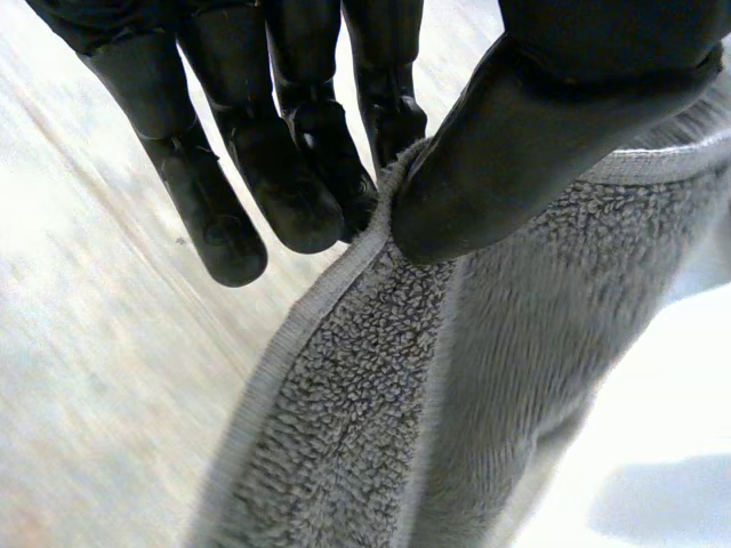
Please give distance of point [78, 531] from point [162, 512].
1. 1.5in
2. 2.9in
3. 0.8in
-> 2
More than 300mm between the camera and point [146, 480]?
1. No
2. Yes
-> 2
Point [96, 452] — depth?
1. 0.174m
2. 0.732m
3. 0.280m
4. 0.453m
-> 4
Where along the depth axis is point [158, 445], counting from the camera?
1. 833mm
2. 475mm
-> 2
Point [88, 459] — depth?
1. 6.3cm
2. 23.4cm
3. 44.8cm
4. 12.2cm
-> 3
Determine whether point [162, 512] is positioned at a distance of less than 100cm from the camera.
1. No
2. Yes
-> 2
